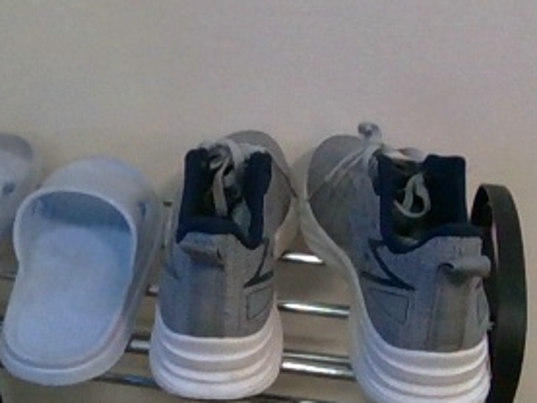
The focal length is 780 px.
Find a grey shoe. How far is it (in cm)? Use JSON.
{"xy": [384, 219], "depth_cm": 44.3}
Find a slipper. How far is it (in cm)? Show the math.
Location: (88, 231)
Opposite edges: (19, 264), (146, 280)
Apparent size = sqrt((146 - 19)^2 + (280 - 264)^2) = 128 px
True size: about 8.9 cm
Depth = focal length * true size / apparent size = 780 * 8.9 / 128 = 54.2 cm
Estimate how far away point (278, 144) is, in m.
0.618
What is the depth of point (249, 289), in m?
0.465
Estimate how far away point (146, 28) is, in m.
0.585
